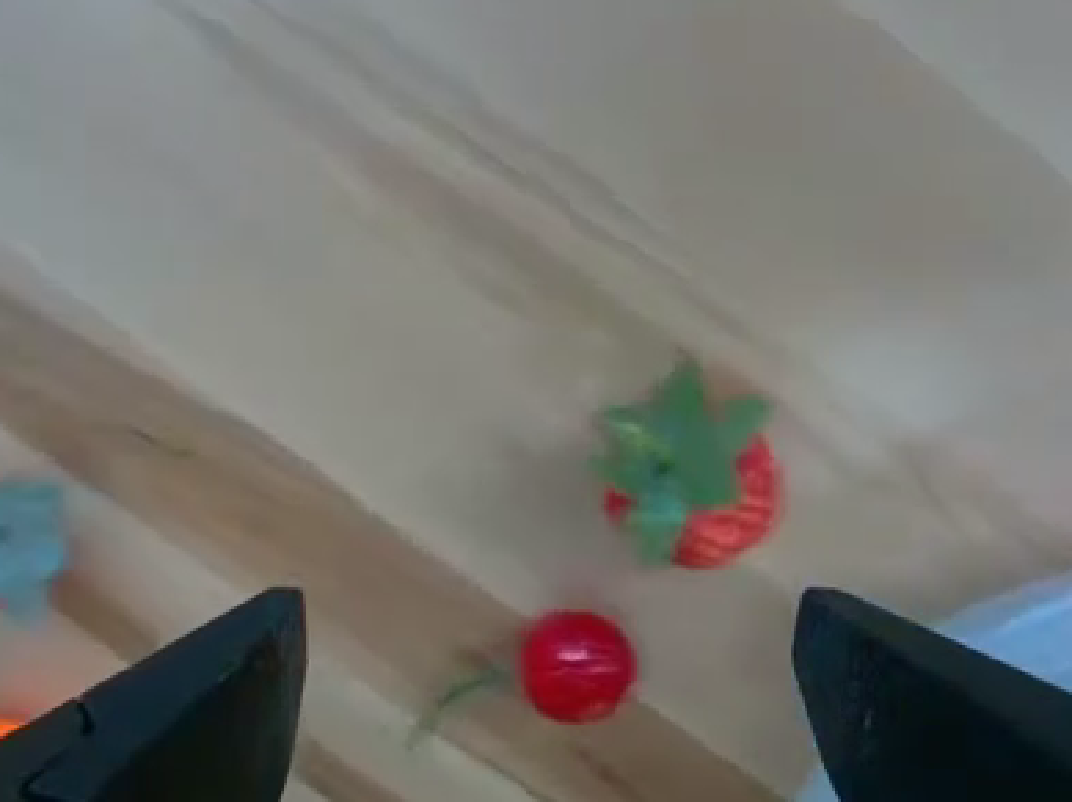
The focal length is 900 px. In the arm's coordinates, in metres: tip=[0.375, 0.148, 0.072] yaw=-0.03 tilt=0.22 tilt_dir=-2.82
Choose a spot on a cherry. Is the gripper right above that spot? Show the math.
Cherry: pixel (571, 662)
Spot straight below the gripper: (617, 435)
Gap right in the picture ≈ -0.006 m
Gap up in the picture ≈ -0.053 m
Picture right, in the arm's axes = (cos(yaw), sin(yaw)) = (cos(-0.03), sin(-0.03)) = (1.000, -0.030)
Picture up, in the arm's axes = (-sin(yaw), cos(yaw)) = (0.030, 1.000)
Move = gap right * picture right + gap up * picture up = -0.006 * (1.000, -0.030) + (-0.053) * (0.030, 1.000) = (-0.008, -0.053) m
Target = tip + move = (0.375, 0.148) + (-0.008, -0.053) = (0.367, 0.095) m
Length of the move = sqrt((-0.008)^2 + (-0.053)^2) = 0.054 m
Lined up (within 0.02 m)? 0.054 >= 0.02, so no
